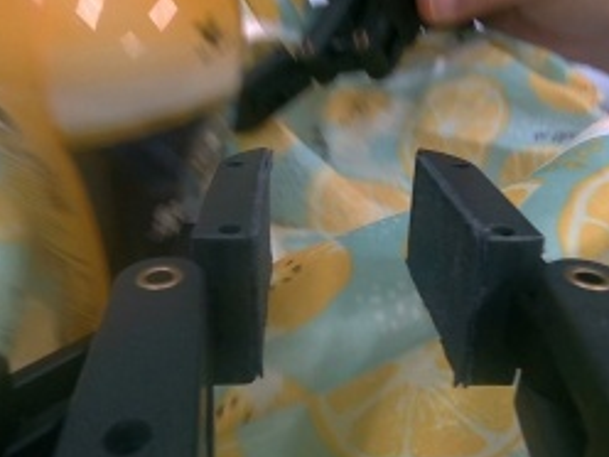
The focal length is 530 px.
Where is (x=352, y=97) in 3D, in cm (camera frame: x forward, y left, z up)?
(23.7, -2.1, 5.9)

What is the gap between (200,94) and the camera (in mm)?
115

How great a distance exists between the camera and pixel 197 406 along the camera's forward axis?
5.5 cm

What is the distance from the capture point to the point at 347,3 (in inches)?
7.26

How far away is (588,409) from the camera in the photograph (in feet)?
0.187

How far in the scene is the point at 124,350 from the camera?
0.199ft

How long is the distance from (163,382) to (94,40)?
7.4 centimetres

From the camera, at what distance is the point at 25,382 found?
0.067m

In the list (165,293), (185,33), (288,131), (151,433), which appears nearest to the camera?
(151,433)

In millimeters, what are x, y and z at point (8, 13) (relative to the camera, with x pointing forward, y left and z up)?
(101, 57, 41)

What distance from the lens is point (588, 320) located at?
6.4cm

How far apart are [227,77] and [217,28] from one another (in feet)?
0.035

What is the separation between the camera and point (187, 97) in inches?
4.47

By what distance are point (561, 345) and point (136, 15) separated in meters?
0.093

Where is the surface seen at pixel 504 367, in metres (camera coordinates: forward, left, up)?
(0.083, -0.031, -0.021)

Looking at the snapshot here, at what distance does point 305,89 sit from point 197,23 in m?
0.105

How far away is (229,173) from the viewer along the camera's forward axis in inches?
3.99

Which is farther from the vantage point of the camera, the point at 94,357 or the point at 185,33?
the point at 185,33

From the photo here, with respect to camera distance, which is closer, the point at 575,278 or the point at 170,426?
the point at 170,426

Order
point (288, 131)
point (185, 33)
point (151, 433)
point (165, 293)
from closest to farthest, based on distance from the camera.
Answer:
point (151, 433) → point (165, 293) → point (185, 33) → point (288, 131)

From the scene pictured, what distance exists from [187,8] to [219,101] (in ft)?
0.070
